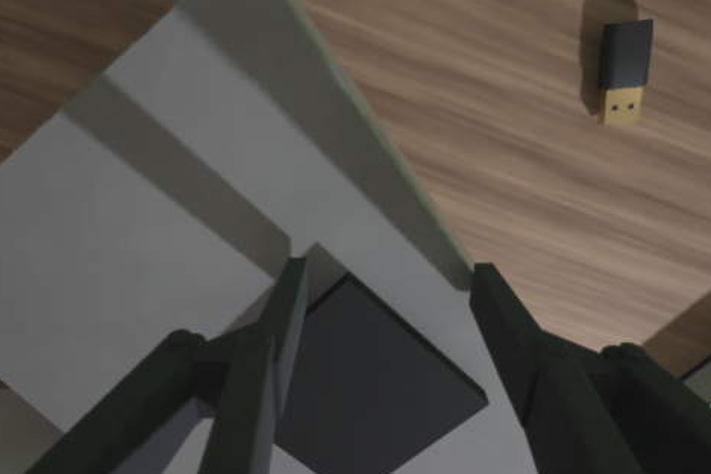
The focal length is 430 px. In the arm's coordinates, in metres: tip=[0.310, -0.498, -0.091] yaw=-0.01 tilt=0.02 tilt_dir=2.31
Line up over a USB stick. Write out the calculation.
USB stick: pixel (623, 70)
Spot straight below the gripper: (389, 277)
Gap right in the image ≈ 0.075 m
Gap up in the image ≈ 0.060 m
Image right, in the arm's axes = (cos(yaw), sin(yaw)) = (cos(-0.01), sin(-0.01)) = (1.000, -0.010)
Image up, in the arm's axes = (-sin(yaw), cos(yaw)) = (0.010, 1.000)
Move = gap right × image right + gap up × image up = 0.075 × (1.000, -0.010) + 0.060 × (0.010, 1.000) = (0.076, 0.059) m
New position = tip + move = (0.310, -0.498) + (0.076, 0.059) = (0.386, -0.439) m
Distance to move = √(0.076² + 0.059²) = 0.096 m
Lined up to begin with (within 0.02 m)? 0.096 ≥ 0.02, so no
